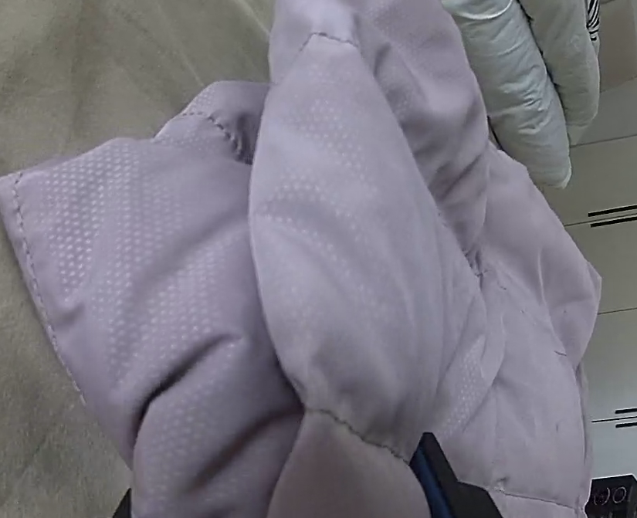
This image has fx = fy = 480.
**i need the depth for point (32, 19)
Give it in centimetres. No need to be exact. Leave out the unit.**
9

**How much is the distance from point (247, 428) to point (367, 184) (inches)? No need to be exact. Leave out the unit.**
2

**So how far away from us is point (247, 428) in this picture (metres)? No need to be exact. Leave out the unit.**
0.08

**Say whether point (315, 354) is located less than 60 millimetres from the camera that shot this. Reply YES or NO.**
NO.

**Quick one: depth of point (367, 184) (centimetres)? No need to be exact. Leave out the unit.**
9

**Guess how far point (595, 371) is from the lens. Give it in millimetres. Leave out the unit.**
1872

